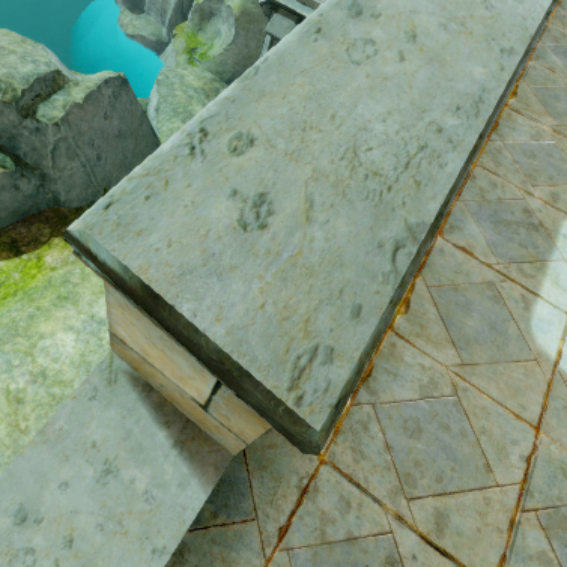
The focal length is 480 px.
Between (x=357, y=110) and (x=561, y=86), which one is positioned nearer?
(x=357, y=110)

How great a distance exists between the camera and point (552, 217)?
415cm

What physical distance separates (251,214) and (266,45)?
56.0 ft

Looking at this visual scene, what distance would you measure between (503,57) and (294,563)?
2.39 meters

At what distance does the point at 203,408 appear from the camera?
1.58 meters

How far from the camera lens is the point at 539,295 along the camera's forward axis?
3.75m

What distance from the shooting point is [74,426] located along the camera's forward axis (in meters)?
1.62

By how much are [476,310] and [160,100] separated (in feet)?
62.1

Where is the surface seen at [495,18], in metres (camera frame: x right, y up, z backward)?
(0.79, 1.01, -1.85)

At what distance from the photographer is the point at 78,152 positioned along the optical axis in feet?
46.7

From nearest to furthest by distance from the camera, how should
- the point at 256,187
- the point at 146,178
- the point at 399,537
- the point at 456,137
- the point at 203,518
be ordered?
the point at 146,178, the point at 256,187, the point at 456,137, the point at 203,518, the point at 399,537

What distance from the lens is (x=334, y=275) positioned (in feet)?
3.77

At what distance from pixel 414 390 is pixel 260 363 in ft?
7.67

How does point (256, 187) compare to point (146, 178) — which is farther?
point (256, 187)

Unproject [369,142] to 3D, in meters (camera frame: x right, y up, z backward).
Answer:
(0.23, 0.40, -1.35)

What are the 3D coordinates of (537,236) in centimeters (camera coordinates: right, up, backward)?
(188, 39, -401)

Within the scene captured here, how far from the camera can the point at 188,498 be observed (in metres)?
1.70

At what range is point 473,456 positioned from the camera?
3.08 meters

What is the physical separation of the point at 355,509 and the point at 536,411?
1.33m

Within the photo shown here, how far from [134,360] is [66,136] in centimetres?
1438

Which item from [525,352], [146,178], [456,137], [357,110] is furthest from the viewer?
[525,352]

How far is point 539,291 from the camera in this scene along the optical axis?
377cm

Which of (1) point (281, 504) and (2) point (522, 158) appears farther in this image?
(2) point (522, 158)
